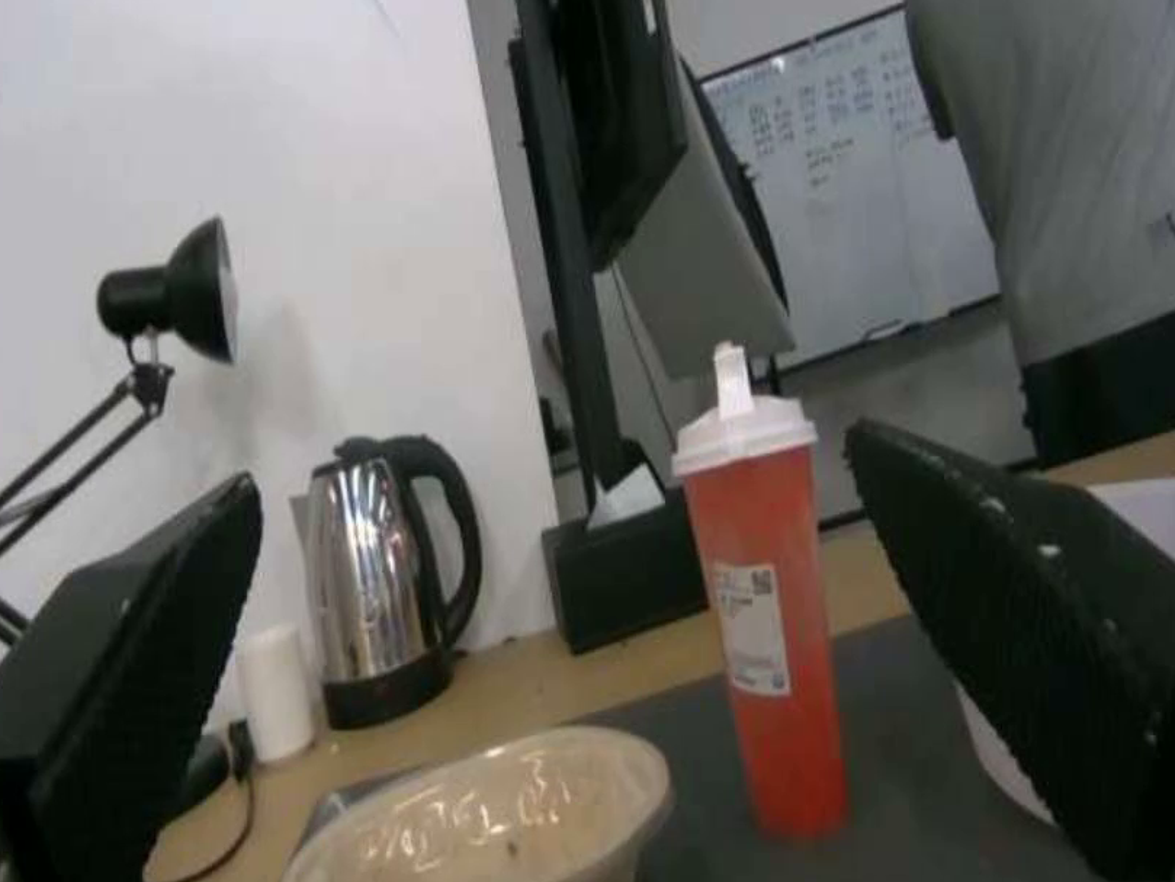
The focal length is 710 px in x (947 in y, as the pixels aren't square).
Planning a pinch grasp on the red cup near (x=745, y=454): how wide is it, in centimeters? My estimate is 6.4 centimeters.
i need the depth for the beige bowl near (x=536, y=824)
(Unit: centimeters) 43.3 centimeters.
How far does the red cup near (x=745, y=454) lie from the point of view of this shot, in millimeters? 400 millimeters or so.
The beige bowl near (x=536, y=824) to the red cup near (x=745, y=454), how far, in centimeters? Roughly 20.9 centimeters.
